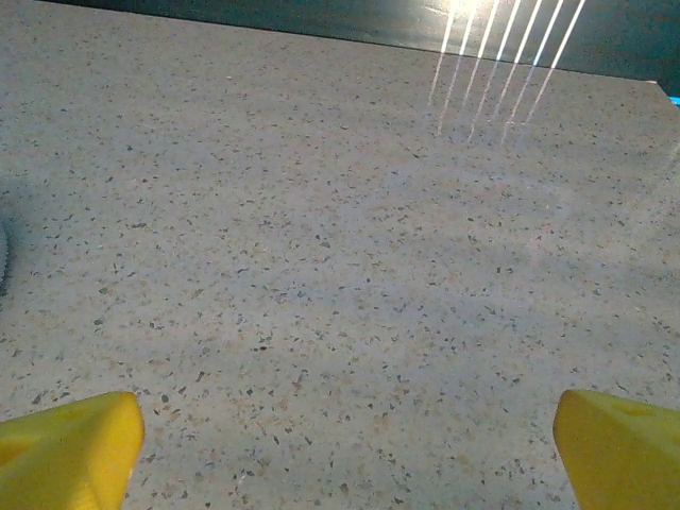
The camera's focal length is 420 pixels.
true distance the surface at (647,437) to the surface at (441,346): 124 mm
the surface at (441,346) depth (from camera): 191 mm
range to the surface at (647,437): 68 mm
